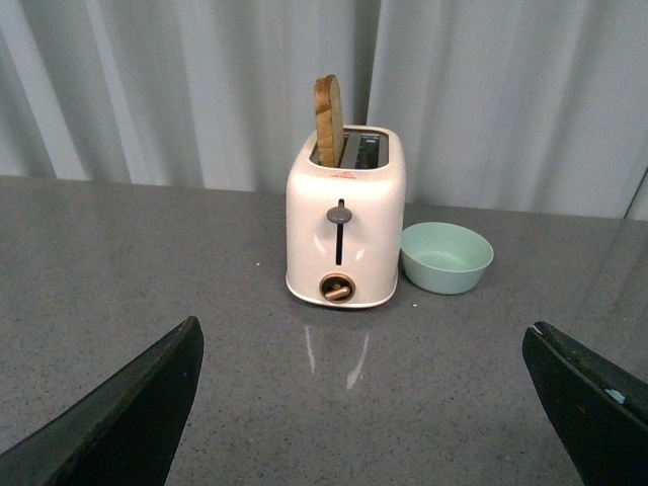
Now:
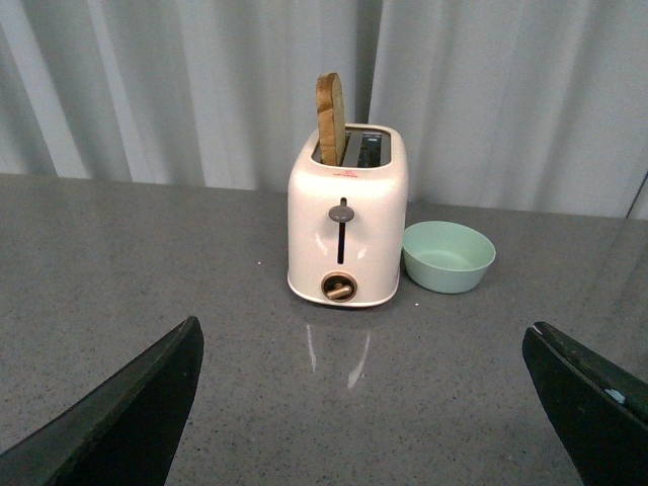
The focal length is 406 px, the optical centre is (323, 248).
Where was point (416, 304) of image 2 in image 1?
[414, 305]
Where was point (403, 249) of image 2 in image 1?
[401, 250]
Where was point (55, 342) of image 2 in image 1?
[53, 344]
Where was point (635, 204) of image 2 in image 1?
[633, 204]
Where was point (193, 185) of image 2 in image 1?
[192, 187]
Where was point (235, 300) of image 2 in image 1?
[234, 301]
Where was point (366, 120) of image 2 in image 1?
[364, 122]
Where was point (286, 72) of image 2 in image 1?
[284, 74]
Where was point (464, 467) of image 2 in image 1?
[461, 467]
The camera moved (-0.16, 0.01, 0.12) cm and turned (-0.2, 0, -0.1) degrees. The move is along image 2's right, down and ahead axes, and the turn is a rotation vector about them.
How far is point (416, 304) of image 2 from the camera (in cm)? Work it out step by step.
In image 1: (414, 305)
Lens distortion: small
Without the rotation = (414, 305) rotated by (0.2, 0, 0.1) degrees = (414, 304)
Parallax in x = 414 − 416 = -2 px, too small to triangulate
Depth by eye ≈ 48.9 cm
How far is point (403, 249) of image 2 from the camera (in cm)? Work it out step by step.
In image 1: (401, 250)
Lens distortion: small
Without the rotation = (401, 250) rotated by (0.2, 0, 0.1) degrees = (401, 249)
Parallax in x = 401 − 403 = -2 px, too small to triangulate
Depth by eye ≈ 51.0 cm
